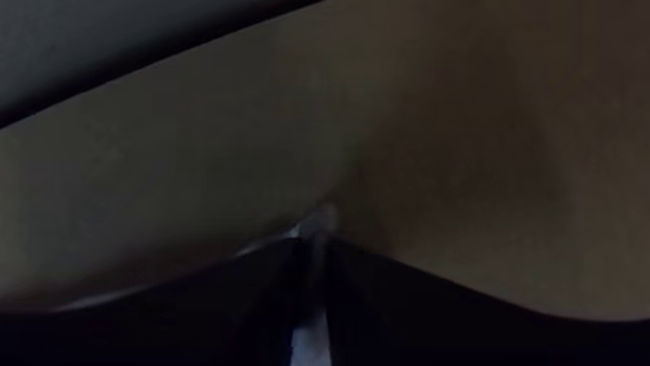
In this image, the depth of the t-shirt at pixel (318, 220) is roughly 0.12 metres.
From where the picture was taken, the point at (499, 48) is about 0.12 metres away.
In this image, the depth of the point at (171, 236) is roughly 0.12 metres.
In this image, the depth of the point at (424, 31) is roughly 0.12 metres.
The segment joining the point at (193, 240) and the point at (424, 31) has a length of 0.08 metres.
The depth at the point at (193, 240) is 0.12 metres.
